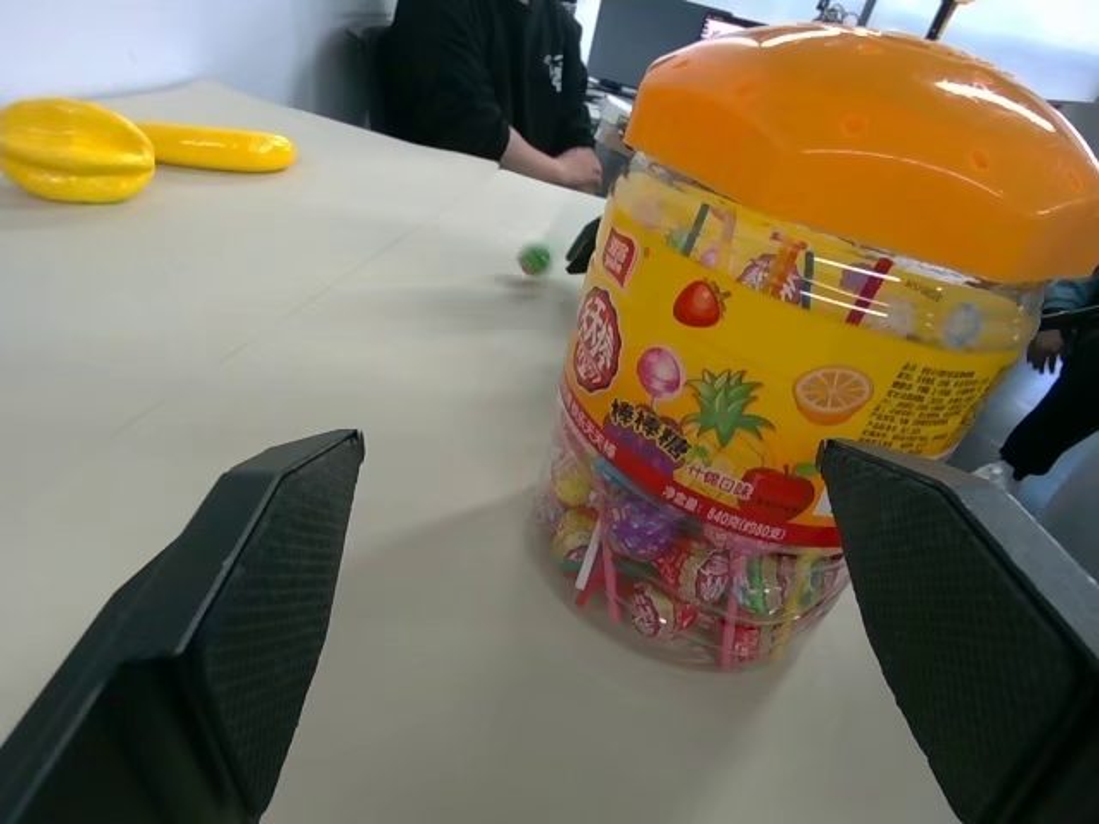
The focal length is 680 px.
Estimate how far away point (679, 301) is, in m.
0.179
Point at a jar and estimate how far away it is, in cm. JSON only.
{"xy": [809, 345], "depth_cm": 16.6}
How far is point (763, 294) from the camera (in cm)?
16.5
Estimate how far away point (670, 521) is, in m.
0.214
